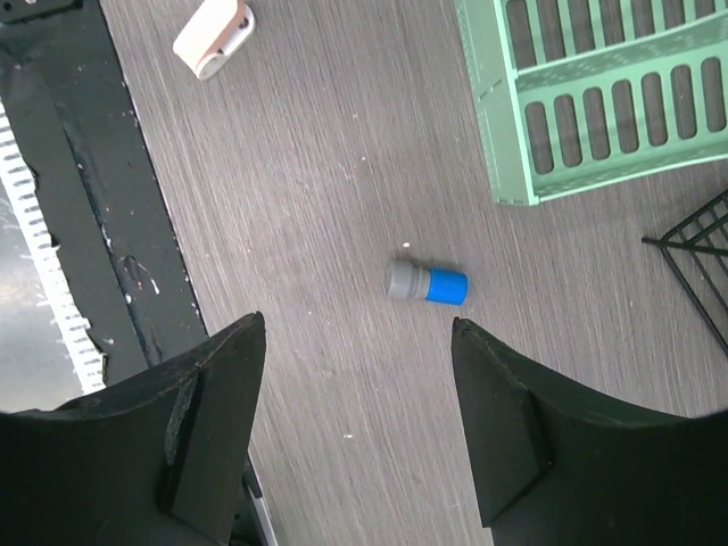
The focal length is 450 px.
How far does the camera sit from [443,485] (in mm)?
423

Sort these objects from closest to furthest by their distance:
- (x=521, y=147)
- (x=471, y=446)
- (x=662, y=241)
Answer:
(x=471, y=446), (x=521, y=147), (x=662, y=241)

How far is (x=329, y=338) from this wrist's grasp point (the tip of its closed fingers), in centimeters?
25.3

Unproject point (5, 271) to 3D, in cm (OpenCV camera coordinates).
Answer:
(-31.7, -0.1, 38.7)

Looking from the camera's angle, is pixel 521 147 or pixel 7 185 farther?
pixel 7 185

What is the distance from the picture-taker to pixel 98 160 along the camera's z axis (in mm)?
370

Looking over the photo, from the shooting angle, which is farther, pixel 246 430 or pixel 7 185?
pixel 7 185

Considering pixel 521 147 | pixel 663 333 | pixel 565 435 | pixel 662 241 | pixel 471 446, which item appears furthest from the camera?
pixel 663 333

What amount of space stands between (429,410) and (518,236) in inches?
6.91

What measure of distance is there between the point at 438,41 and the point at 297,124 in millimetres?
130

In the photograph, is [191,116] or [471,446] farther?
[191,116]

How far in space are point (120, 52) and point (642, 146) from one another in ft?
1.411

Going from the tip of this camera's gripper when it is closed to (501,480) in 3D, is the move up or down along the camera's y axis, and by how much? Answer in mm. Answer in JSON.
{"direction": "down", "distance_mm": 26}

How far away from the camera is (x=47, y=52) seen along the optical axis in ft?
1.162

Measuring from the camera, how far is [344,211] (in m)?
0.377

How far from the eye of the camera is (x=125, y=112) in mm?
363

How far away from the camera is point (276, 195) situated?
375 mm

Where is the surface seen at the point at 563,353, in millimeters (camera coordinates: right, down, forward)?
(178, 72, 398)

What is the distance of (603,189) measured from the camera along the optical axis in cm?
37.2

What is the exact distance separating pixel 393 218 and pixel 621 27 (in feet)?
0.767

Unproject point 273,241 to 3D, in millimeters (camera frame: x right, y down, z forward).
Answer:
(-79, -26, 382)

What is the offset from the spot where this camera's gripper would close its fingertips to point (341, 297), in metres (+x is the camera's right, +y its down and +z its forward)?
(-0.018, 0.004, 0.241)

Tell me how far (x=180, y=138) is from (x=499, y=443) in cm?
35.9

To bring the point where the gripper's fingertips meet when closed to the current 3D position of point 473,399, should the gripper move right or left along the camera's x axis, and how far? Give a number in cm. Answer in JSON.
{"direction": "right", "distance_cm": 3.1}

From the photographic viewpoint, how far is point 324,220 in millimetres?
378

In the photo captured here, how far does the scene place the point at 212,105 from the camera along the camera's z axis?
362mm
